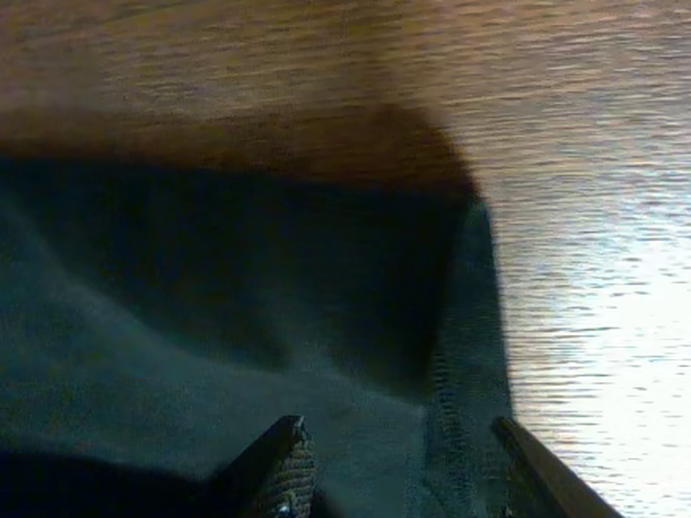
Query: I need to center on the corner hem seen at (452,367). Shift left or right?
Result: Right, I think.
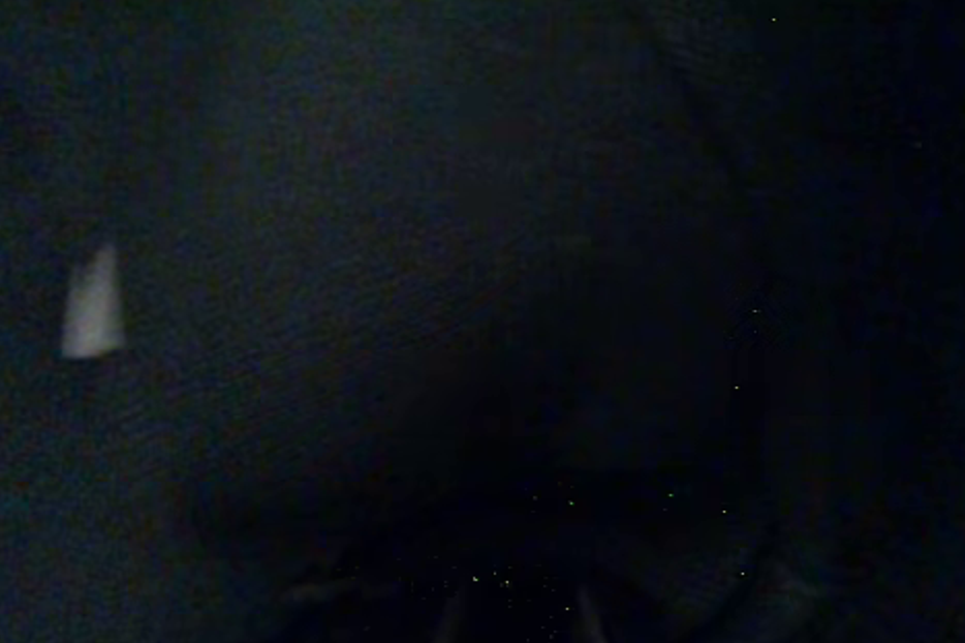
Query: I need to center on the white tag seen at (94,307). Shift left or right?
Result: Left, I think.
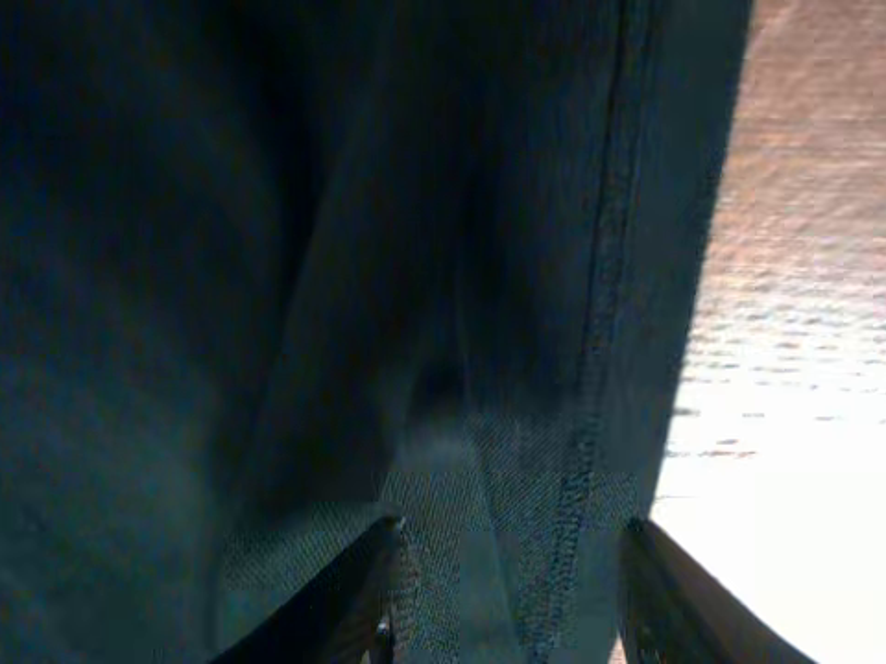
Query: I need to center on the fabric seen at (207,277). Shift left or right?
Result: Left, I think.
